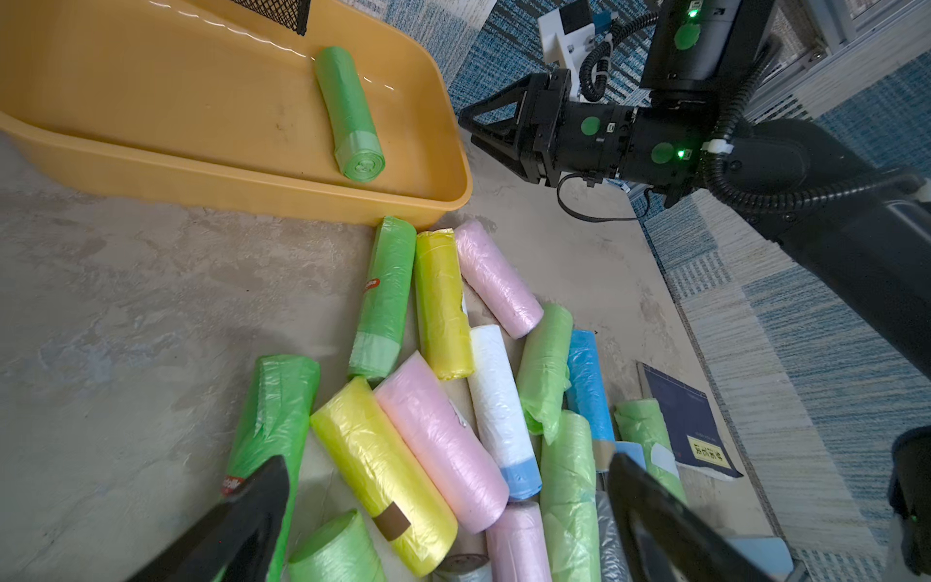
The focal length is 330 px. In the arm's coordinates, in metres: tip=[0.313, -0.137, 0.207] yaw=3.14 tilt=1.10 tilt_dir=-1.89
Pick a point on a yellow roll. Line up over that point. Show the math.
Yellow roll: at (382, 469)
Going straight down, the gripper lands at: (313, 483)
Gap right in the picture ≈ 0.034 m
Gap up in the picture ≈ 0.007 m
Picture right, in the arm's axes = (cos(yaw), sin(yaw)) = (cos(3.14), sin(3.14)) = (-1.000, 0.002)
Picture up, in the arm's axes = (-sin(yaw), cos(yaw)) = (-0.002, -1.000)
Move = gap right × picture right + gap up × picture up = 0.034 × (-1.000, 0.002) + 0.007 × (-0.002, -1.000) = (-0.034, -0.007) m
Target = tip + move = (0.313, -0.137) + (-0.034, -0.007) = (0.279, -0.144) m
Length of the move = √((-0.034)² + (-0.007)²) = 0.035 m
Already lined up (within 0.02 m)? 0.035 ≥ 0.02, so no
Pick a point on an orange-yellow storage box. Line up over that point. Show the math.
Orange-yellow storage box: at (151, 101)
Going straight down, the gripper lands at: (313, 483)
Gap right in the picture ≈ -0.187 m
Gap up in the picture ≈ 0.261 m
Picture right, in the arm's axes = (cos(yaw), sin(yaw)) = (cos(3.14), sin(3.14)) = (-1.000, 0.002)
Picture up, in the arm's axes = (-sin(yaw), cos(yaw)) = (-0.002, -1.000)
Move = gap right × picture right + gap up × picture up = -0.187 × (-1.000, 0.002) + 0.261 × (-0.002, -1.000) = (0.186, -0.261) m
Target = tip + move = (0.313, -0.137) + (0.186, -0.261) = (0.499, -0.398) m
Length of the move = √(0.186² + (-0.261)²) = 0.320 m
Already lined up (within 0.02 m)? 0.320 ≥ 0.02, so no
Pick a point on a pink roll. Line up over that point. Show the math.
Pink roll: at (433, 429)
Going straight down, the gripper lands at: (313, 483)
Gap right in the picture ≈ 0.071 m
Gap up in the picture ≈ 0.033 m
Picture right, in the arm's axes = (cos(yaw), sin(yaw)) = (cos(3.14), sin(3.14)) = (-1.000, 0.002)
Picture up, in the arm's axes = (-sin(yaw), cos(yaw)) = (-0.002, -1.000)
Move = gap right × picture right + gap up × picture up = 0.071 × (-1.000, 0.002) + 0.033 × (-0.002, -1.000) = (-0.071, -0.033) m
Target = tip + move = (0.313, -0.137) + (-0.071, -0.033) = (0.242, -0.170) m
Length of the move = √((-0.071)² + (-0.033)²) = 0.078 m
Already lined up (within 0.02 m)? 0.078 ≥ 0.02, so no
